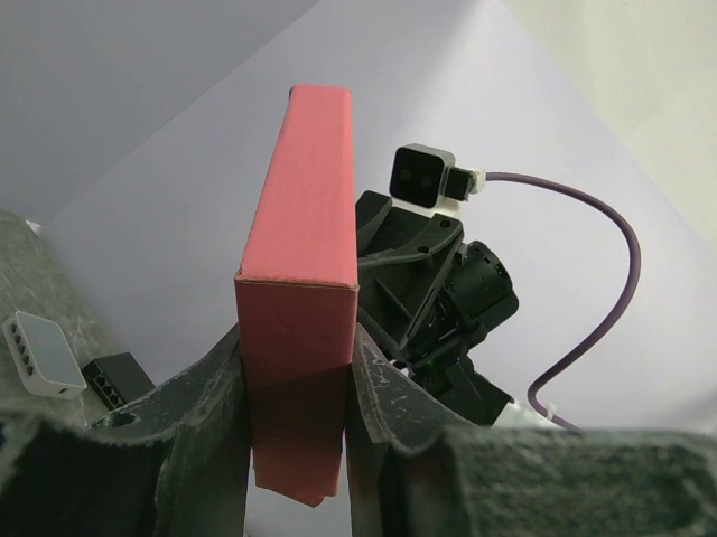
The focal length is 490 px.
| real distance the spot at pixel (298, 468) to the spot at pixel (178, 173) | 78.0 cm |
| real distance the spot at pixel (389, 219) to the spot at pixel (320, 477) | 24.1 cm |
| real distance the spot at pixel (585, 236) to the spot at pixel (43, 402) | 82.4 cm |
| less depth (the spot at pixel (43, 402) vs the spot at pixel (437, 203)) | the spot at pixel (437, 203) |
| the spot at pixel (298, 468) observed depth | 13.4 cm |
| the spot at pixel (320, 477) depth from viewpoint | 13.6 cm |
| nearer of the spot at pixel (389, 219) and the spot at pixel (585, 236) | the spot at pixel (389, 219) |
